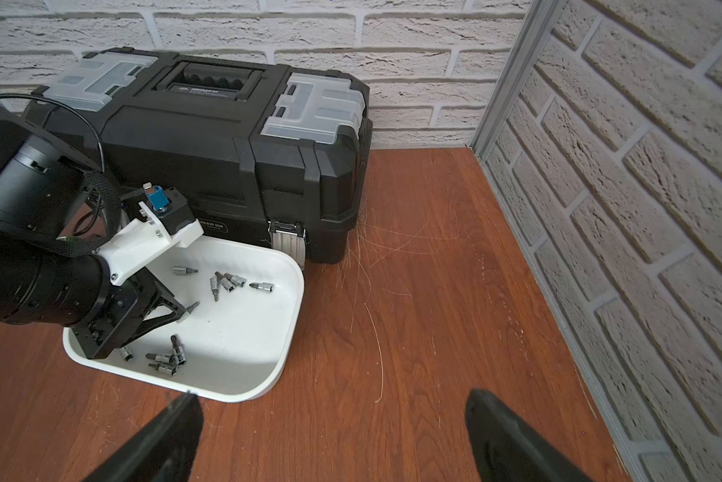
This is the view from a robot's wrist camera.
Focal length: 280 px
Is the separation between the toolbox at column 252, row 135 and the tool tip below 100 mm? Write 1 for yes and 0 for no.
0
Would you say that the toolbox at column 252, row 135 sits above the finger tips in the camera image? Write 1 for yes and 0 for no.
1
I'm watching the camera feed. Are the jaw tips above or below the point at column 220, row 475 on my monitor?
above
